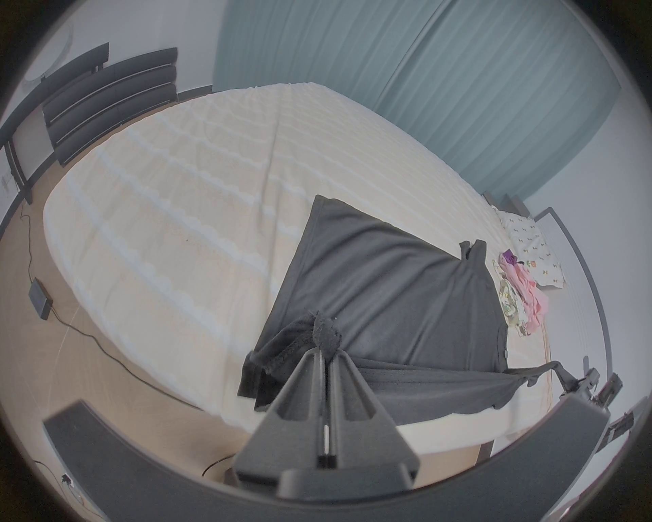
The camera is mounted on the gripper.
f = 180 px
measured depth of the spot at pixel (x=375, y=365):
18.2 cm
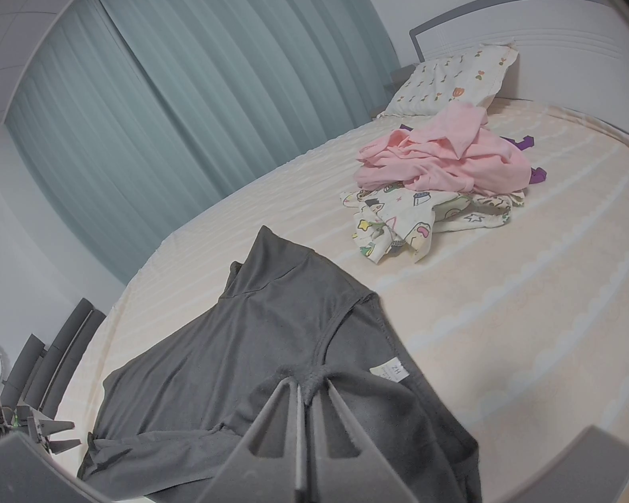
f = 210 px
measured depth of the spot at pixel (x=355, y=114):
136.4 cm
